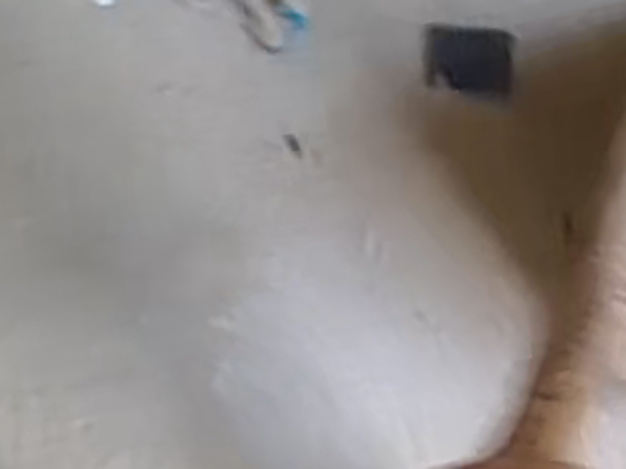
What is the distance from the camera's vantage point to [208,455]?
1.143 metres

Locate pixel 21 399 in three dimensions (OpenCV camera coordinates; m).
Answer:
(-0.255, 0.144, 1.120)

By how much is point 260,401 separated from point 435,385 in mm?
156

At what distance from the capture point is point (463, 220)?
1.131 meters

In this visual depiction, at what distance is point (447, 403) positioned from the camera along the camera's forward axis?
1.142 m

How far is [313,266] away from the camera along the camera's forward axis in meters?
1.118

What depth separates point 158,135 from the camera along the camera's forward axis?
43.61 inches

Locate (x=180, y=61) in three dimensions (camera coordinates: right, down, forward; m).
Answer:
(-0.111, -0.145, 1.093)

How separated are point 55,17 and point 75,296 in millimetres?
238

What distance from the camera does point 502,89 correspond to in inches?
44.07

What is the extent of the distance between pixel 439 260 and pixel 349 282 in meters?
0.083

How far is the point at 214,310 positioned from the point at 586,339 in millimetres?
429

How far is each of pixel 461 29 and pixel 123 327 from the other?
385mm

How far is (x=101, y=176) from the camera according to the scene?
111.2 centimetres

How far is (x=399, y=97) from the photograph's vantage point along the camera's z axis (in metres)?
1.113

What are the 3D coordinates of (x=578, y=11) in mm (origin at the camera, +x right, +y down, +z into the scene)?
(223, -187, 1115)

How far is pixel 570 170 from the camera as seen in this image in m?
1.131

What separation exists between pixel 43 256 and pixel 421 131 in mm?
342
